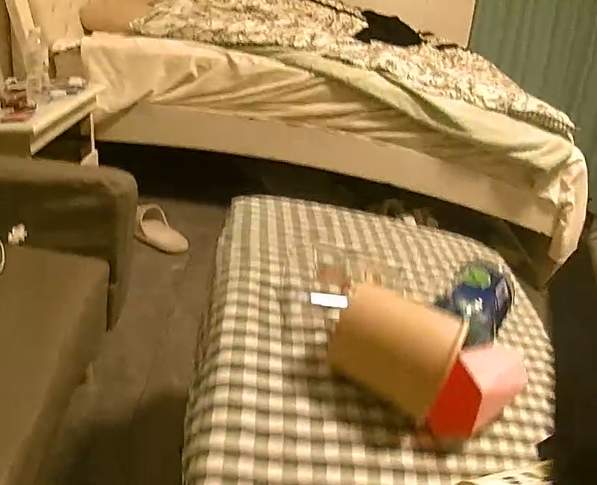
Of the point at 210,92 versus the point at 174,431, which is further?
the point at 210,92

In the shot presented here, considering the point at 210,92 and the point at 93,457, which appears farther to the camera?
the point at 210,92

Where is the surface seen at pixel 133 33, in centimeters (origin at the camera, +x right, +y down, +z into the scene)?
(-51.4, -77.0, 144.1)

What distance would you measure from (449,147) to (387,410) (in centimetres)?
131.5

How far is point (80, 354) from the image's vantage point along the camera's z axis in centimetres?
66.7

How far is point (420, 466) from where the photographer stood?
0.296m

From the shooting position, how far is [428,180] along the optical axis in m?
1.535

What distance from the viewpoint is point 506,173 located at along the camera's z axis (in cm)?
151.2

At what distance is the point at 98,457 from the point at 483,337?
70.6cm

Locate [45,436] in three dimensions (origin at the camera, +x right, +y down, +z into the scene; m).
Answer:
(-0.329, 0.249, 0.494)

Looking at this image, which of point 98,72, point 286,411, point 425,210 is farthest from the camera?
point 425,210

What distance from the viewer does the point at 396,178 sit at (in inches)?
60.42

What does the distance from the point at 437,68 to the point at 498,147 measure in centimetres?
37.1

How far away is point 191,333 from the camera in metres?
1.073

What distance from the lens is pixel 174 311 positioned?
112.4 centimetres

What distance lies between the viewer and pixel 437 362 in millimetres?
291

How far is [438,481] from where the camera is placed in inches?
11.39

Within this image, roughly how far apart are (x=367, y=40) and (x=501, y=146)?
758 millimetres

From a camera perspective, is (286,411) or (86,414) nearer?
(286,411)

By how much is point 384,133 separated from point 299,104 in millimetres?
286

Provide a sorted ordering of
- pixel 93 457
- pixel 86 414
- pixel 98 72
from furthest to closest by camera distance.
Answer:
pixel 98 72, pixel 86 414, pixel 93 457

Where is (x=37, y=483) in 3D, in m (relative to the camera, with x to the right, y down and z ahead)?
(-0.337, 0.313, 0.469)

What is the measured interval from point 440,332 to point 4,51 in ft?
5.187
